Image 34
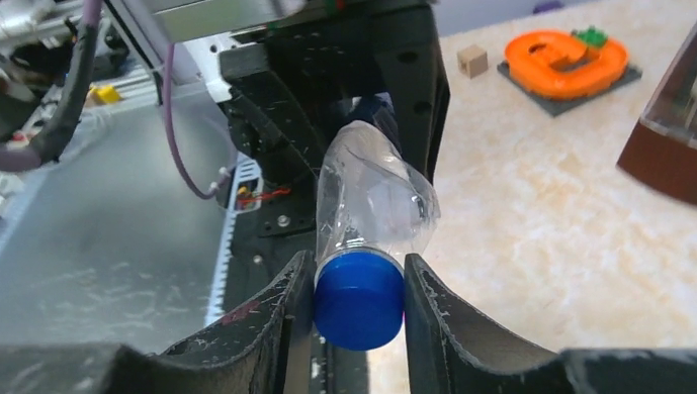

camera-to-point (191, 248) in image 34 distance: 53.4 centimetres.
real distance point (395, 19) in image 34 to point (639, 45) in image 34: 58.0 centimetres.
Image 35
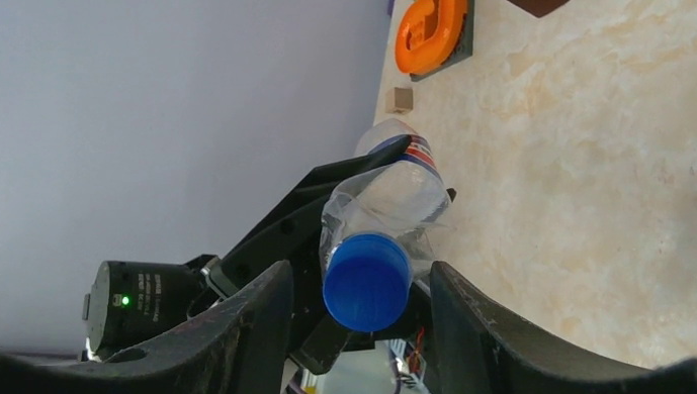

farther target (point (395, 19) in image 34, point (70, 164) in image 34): Point (70, 164) in image 34.
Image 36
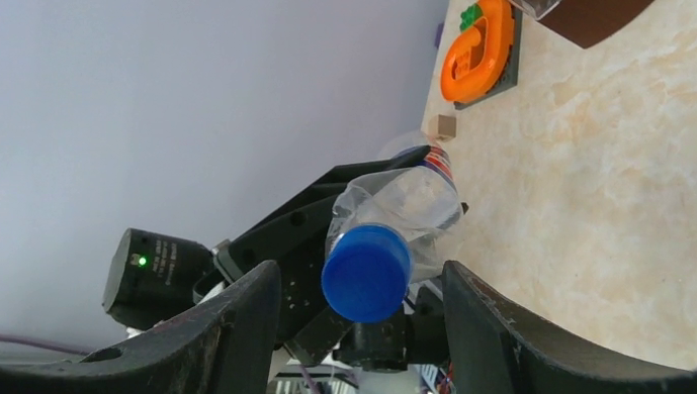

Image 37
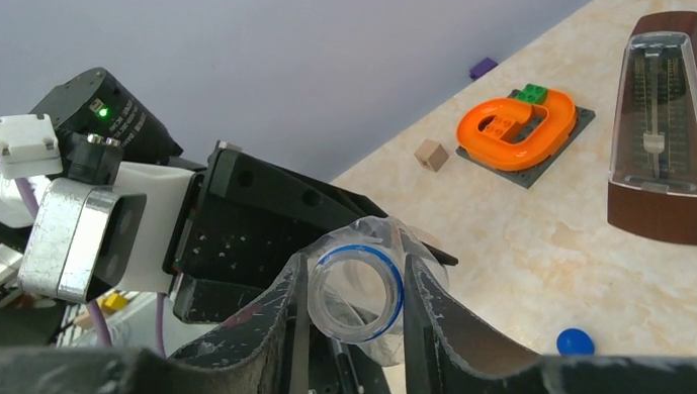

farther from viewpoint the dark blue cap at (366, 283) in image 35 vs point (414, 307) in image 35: Point (414, 307) in image 35.
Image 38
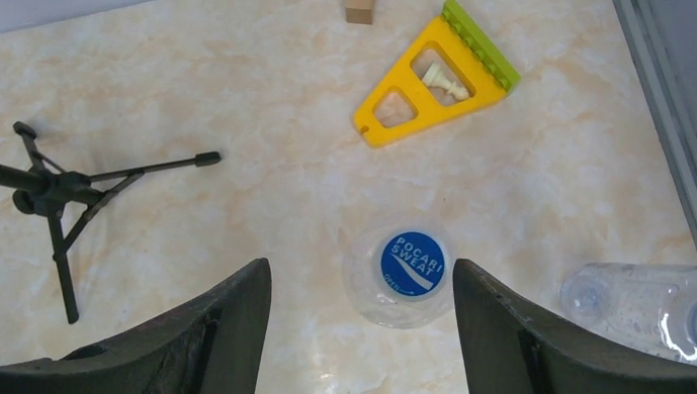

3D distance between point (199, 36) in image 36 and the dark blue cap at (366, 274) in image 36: 65.0 centimetres.
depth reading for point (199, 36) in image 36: 69.0 centimetres.
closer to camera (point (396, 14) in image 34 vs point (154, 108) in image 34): Point (396, 14) in image 34.
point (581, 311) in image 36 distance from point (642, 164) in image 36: 13.8 centimetres.
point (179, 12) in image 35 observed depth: 65.9 centimetres.
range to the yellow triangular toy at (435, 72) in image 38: 38.3 centimetres.
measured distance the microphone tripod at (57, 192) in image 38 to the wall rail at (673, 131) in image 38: 51.9 centimetres.
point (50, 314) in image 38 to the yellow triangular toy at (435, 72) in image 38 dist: 40.1 centimetres.
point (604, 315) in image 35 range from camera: 32.6 centimetres.
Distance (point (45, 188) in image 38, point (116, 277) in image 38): 10.2 centimetres.
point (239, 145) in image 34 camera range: 48.5 centimetres.
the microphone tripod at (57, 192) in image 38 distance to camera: 33.6 centimetres.
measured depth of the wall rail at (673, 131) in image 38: 38.2 centimetres.
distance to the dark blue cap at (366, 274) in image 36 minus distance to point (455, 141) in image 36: -48.3 centimetres.
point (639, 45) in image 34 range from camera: 56.5 centimetres.
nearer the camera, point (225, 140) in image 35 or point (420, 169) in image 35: Point (420, 169) in image 35.
